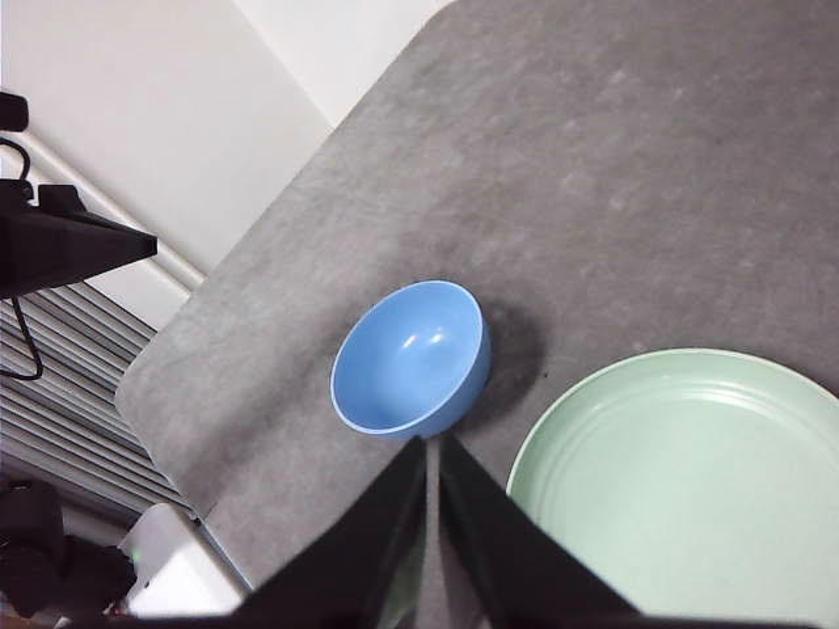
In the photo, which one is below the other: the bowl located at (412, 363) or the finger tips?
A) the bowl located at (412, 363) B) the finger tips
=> B
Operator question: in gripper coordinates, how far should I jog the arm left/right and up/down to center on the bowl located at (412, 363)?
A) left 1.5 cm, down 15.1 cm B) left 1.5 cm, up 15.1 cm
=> A
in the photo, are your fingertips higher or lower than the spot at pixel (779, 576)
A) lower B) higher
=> B
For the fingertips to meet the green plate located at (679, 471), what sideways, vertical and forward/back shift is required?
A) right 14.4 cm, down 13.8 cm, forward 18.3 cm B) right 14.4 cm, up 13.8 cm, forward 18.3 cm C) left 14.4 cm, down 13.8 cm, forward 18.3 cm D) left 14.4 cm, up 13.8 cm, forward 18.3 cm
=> A
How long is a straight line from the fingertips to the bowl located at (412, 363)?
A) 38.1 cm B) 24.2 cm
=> A
